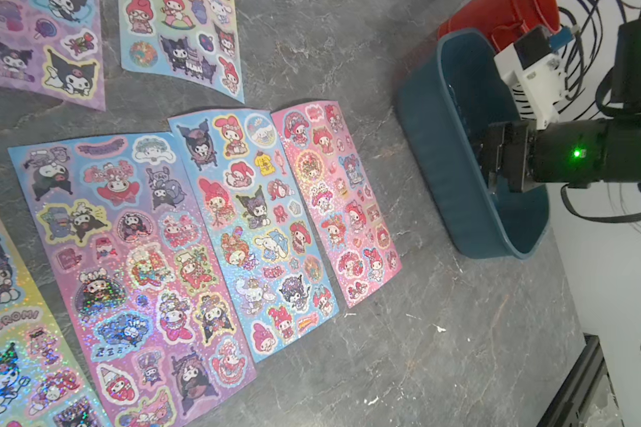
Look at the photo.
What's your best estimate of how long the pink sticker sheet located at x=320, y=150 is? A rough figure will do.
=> That's around 0.17 m.
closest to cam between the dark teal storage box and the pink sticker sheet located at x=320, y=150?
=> It's the pink sticker sheet.
